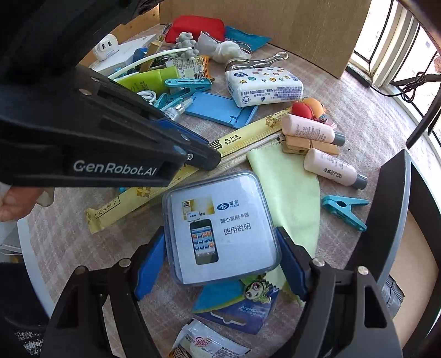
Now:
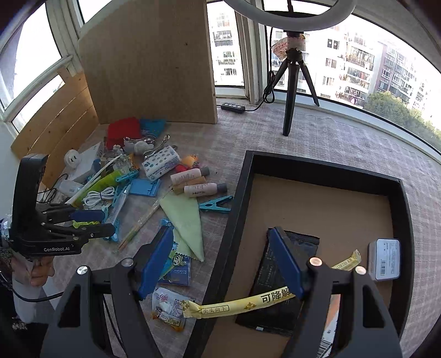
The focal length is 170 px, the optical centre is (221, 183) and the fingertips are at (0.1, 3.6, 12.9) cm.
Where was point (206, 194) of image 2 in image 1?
[339, 180]
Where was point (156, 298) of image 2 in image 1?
[187, 338]
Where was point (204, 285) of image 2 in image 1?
[283, 338]
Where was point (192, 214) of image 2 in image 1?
[309, 206]
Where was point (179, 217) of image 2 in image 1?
[283, 202]
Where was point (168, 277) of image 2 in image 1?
[225, 314]
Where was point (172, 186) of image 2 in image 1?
[284, 135]
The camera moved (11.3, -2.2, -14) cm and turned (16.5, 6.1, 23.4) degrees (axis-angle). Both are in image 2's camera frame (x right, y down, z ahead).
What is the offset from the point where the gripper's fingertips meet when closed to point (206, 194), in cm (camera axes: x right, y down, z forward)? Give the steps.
Match in image 1: (339, 180)
Lens distortion: too large to triangulate
Estimated depth ≈ 27.4 cm
Right of the camera = (x − centre x) × depth / focal length = (206 − 221) × 27.4 / 170 = -2.4 cm
Down from the camera = (y − centre y) × depth / focal length = (194 − 183) × 27.4 / 170 = 1.8 cm
From the fingertips = (right, down, depth) − fingertips = (-2.4, 1.8, 27.4) − (0.1, 3.6, 12.9) = (-2.5, -1.8, 14.5) cm
Is that point where the fingertips would close? no
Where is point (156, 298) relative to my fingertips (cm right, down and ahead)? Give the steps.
Match in image 1: (187, 338)
Lens distortion: too large to triangulate
Estimated depth ≈ 18.8 cm
Right of the camera ≈ -9.2 cm
Down from the camera ≈ 16.4 cm
From the fingertips = (right, down, depth) − fingertips = (-9.2, 16.4, 18.8) − (0.1, 3.6, 12.9) = (-9.3, 12.8, 5.9) cm
Is that point where the fingertips would close? no
